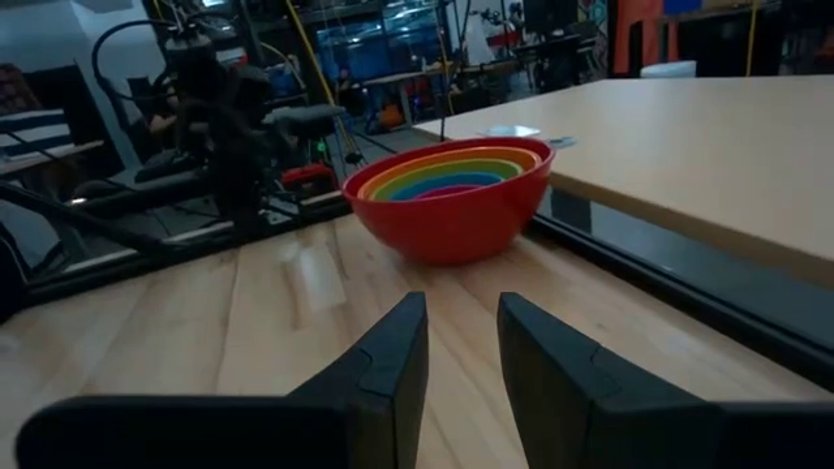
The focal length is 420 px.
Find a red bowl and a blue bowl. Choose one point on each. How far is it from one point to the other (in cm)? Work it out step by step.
Red bowl: pixel (452, 228), depth ≈ 43.6 cm
Blue bowl: pixel (464, 177), depth ≈ 58.9 cm
Gap across the image ≈ 7.9 cm
Depth gap = 58.9 - 43.6 = 15.3 cm
Distance = √(gap across the image² + depth gap²) = √(7.9² + 15.3²) = 17.2 cm
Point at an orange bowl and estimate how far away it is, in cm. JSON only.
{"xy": [523, 156], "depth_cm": 53.5}
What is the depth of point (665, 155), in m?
0.599
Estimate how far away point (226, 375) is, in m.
0.397
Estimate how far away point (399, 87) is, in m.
5.226
